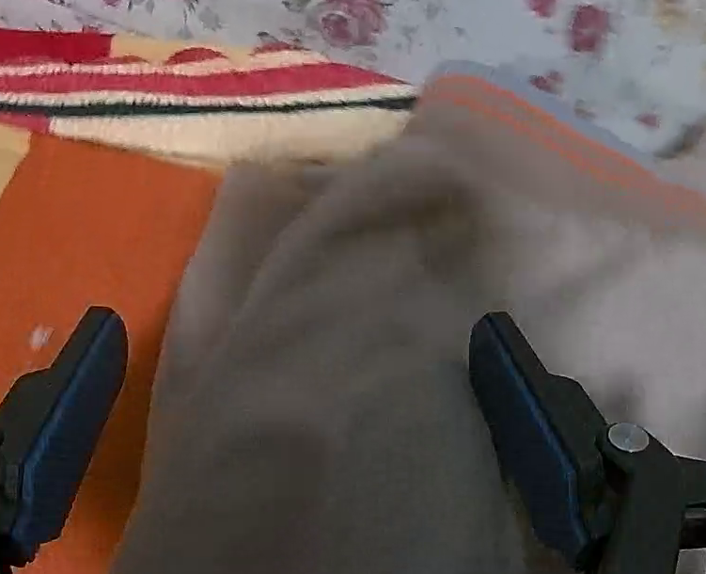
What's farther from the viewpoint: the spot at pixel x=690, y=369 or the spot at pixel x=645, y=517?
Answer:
The spot at pixel x=690, y=369, I'd say.
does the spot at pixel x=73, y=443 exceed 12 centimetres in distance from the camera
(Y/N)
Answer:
N.
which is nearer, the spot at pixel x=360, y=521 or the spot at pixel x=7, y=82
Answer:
That's the spot at pixel x=360, y=521.
